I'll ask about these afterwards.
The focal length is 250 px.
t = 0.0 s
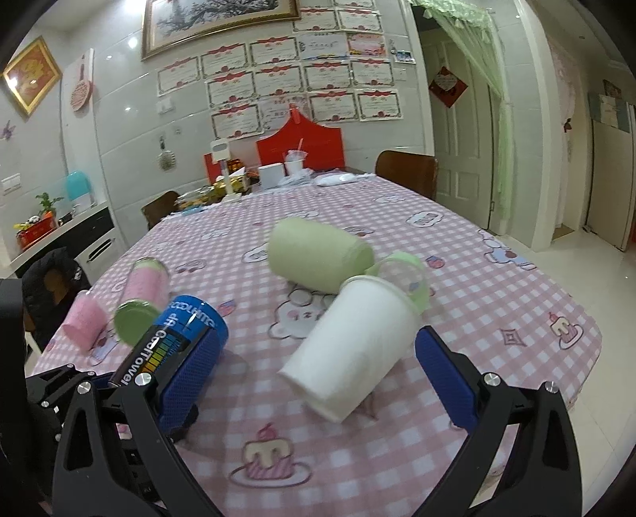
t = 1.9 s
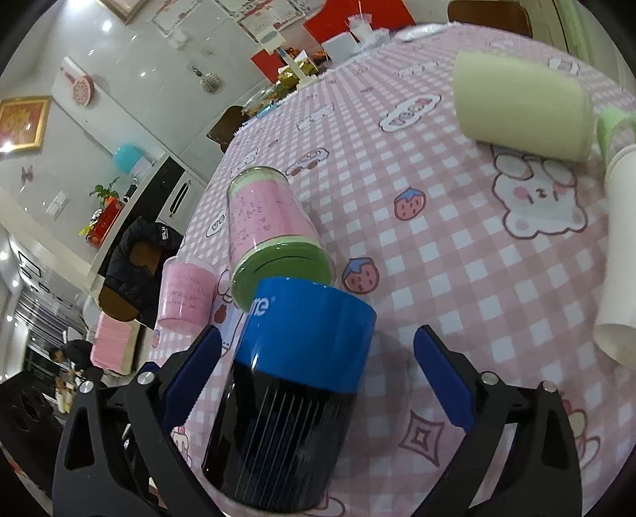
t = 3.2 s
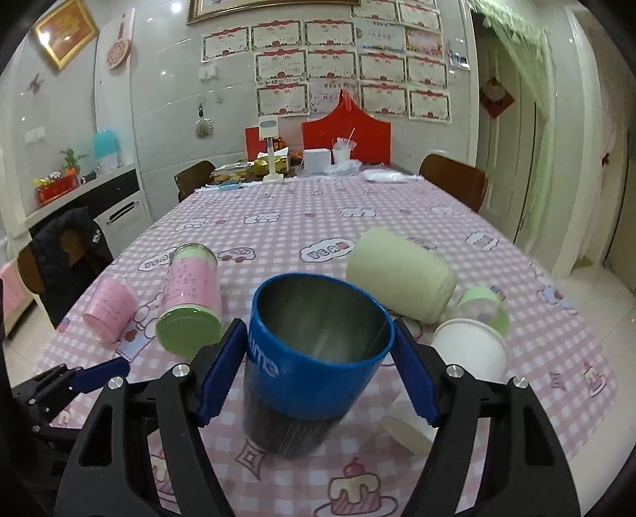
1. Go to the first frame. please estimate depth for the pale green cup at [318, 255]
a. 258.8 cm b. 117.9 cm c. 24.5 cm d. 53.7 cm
c
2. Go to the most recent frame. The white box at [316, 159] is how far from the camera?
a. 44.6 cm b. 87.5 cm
b
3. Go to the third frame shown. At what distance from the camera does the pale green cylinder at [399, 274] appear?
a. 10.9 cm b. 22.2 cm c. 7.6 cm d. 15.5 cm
b
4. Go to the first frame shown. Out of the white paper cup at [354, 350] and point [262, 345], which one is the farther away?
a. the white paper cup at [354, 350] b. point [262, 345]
b
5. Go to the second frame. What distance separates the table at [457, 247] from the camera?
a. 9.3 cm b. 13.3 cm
b
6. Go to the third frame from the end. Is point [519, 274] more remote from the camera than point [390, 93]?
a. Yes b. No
b
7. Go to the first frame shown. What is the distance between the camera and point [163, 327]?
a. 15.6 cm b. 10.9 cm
a
